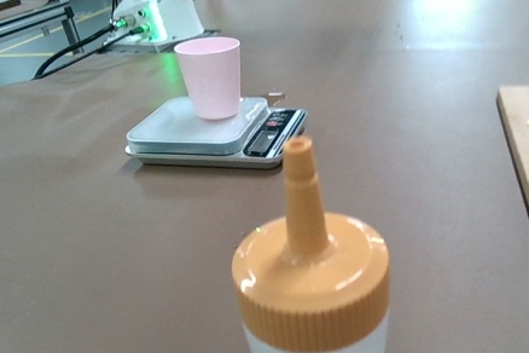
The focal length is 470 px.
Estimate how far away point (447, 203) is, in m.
0.47
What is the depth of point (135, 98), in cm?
77.8
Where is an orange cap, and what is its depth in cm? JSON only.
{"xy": [312, 268], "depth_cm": 14.2}
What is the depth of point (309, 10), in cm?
128.1
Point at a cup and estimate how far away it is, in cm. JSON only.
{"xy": [210, 61], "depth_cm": 52.4}
